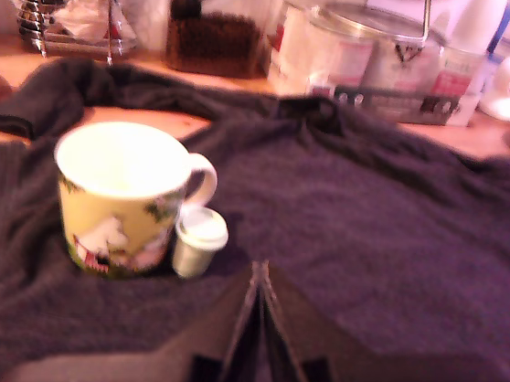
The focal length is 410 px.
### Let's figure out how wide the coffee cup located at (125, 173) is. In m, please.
0.113 metres

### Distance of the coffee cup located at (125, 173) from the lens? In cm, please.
30.4 centimetres

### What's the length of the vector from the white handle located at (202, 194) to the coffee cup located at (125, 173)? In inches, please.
2.4 inches

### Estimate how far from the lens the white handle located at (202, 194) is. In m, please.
0.325 metres

